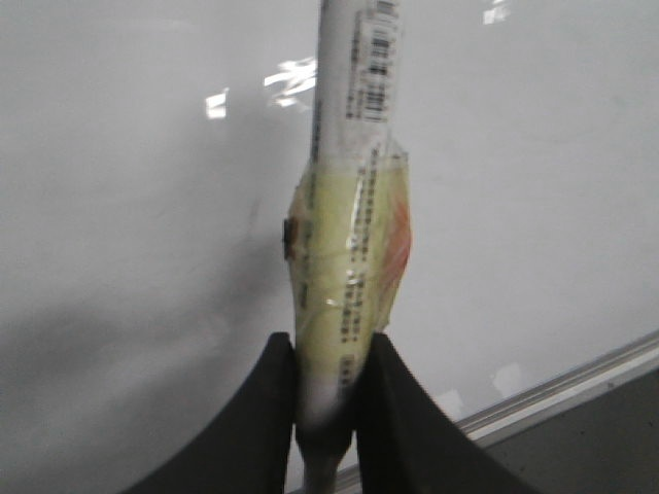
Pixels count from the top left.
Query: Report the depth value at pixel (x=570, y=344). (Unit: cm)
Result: 23.9
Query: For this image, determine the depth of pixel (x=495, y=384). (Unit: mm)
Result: 233
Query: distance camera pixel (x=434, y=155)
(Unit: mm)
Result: 186
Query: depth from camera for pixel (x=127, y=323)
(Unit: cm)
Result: 17.1
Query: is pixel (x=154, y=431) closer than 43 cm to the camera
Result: yes
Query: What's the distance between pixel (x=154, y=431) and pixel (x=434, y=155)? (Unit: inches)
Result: 5.7
